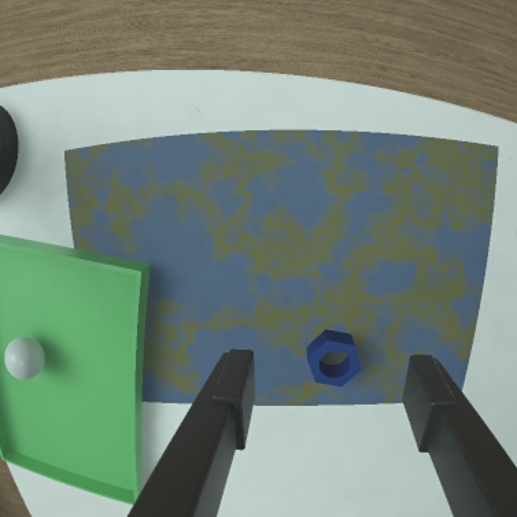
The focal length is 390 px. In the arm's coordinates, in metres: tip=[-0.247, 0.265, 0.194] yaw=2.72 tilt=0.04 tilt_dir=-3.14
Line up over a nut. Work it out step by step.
Nut: at (333, 370)
Going straight down, the gripper lands at: (310, 250)
Offset right in the image ≈ 0.022 m
Offset up in the image ≈ -0.098 m
Image right, in the arm's axes = (cos(yaw), sin(yaw)) = (cos(2.72), sin(2.72)) = (-0.912, 0.409)
Image up, in the arm's axes = (-sin(yaw), cos(yaw)) = (-0.409, -0.912)
Move = offset right × image right + offset up × image up = 0.022 × (-0.912, 0.409) + (-0.098) × (-0.409, -0.912) = (0.020, 0.098) m
Target = tip + move = (-0.247, 0.265) + (0.020, 0.098) = (-0.227, 0.363) m
Length of the move = √(0.020² + 0.098²) = 0.100 m
Lined up before moving (within 0.02 m)? 0.100 ≥ 0.02, so no
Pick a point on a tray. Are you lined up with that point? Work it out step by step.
Tray: at (80, 354)
Going straight down, the gripper lands at: (310, 250)
Offset right in the image ≈ -0.205 m
Offset up in the image ≈ -0.093 m
Image right, in the arm's axes = (cos(yaw), sin(yaw)) = (cos(2.72), sin(2.72)) = (-0.912, 0.409)
Image up, in the arm's axes = (-sin(yaw), cos(yaw)) = (-0.409, -0.912)
Move = offset right × image right + offset up × image up = -0.205 × (-0.912, 0.409) + (-0.093) × (-0.409, -0.912) = (0.225, 0.001) m
Target = tip + move = (-0.247, 0.265) + (0.225, 0.001) = (-0.022, 0.266) m
Length of the move = √(0.225² + 0.001²) = 0.225 m
Lined up (within 0.02 m)? 0.225 ≥ 0.02, so no
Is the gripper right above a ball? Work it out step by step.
Ball: at (25, 358)
Going straight down, the gripper lands at: (310, 250)
Offset right in the image ≈ -0.244 m
Offset up in the image ≈ -0.082 m
Image right, in the arm's axes = (cos(yaw), sin(yaw)) = (cos(2.72), sin(2.72)) = (-0.912, 0.409)
Image up, in the arm's axes = (-sin(yaw), cos(yaw)) = (-0.409, -0.912)
Move = offset right × image right + offset up × image up = -0.244 × (-0.912, 0.409) + (-0.082) × (-0.409, -0.912) = (0.256, -0.025) m
Target = tip + move = (-0.247, 0.265) + (0.256, -0.025) = (0.009, 0.240) m
Length of the move = √(0.256² + (-0.025)²) = 0.257 m
Lined up (within 0.02 m)? 0.257 ≥ 0.02, so no
